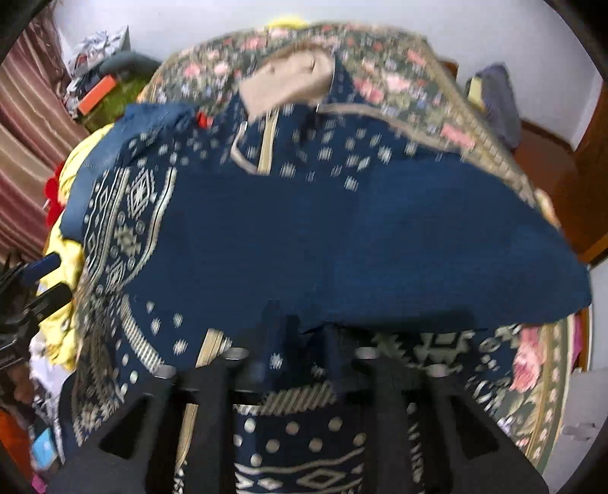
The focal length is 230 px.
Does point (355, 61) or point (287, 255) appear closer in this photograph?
point (287, 255)

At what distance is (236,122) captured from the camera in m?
0.27

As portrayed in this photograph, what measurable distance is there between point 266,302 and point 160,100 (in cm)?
52.6

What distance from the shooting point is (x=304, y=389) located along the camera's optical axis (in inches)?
4.95

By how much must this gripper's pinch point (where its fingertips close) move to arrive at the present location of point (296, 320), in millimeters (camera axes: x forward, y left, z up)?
(15, 1, -8)

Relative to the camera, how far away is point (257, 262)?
16.8 cm

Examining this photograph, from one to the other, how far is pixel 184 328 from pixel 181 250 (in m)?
0.07

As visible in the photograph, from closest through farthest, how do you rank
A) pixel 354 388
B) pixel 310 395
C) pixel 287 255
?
pixel 354 388 < pixel 310 395 < pixel 287 255

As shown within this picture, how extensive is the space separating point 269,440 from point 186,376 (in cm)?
8.8

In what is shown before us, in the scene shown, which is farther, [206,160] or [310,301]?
[206,160]

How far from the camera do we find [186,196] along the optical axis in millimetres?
202

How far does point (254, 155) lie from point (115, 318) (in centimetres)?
21.6

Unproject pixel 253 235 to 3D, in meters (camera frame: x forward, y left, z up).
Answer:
(0.176, 0.033, 0.012)

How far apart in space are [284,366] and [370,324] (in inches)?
2.44

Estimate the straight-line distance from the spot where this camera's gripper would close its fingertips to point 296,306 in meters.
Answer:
0.02

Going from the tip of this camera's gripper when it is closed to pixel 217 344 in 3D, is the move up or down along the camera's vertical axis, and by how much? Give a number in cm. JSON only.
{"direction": "down", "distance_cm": 2.8}

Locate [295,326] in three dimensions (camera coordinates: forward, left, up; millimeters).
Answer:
(143, 1, -48)

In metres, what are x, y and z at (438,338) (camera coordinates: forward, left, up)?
(0.111, -0.082, -0.051)

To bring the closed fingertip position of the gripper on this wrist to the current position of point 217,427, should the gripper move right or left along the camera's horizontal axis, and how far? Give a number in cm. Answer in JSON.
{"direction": "left", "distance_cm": 2.1}

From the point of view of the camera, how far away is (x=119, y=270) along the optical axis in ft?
0.71

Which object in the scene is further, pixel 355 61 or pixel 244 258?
pixel 355 61

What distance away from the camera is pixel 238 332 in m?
0.15

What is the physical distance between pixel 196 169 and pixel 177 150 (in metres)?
0.04

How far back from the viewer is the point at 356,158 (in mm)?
181

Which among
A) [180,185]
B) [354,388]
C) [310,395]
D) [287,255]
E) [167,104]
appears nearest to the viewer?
[354,388]

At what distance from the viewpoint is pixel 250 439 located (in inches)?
4.31

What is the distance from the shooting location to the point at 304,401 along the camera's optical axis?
0.400 feet
